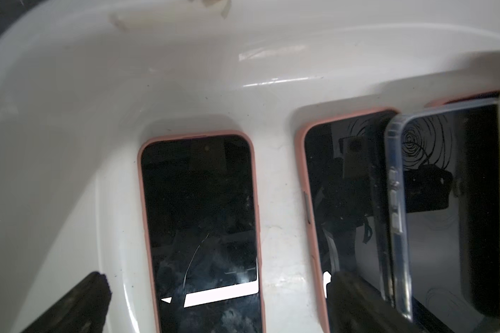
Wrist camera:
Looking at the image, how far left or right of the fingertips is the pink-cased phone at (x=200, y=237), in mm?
12 millimetres left
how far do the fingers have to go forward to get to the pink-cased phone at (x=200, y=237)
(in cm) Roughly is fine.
approximately 5 centimetres
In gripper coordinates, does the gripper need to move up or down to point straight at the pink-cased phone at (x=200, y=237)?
down
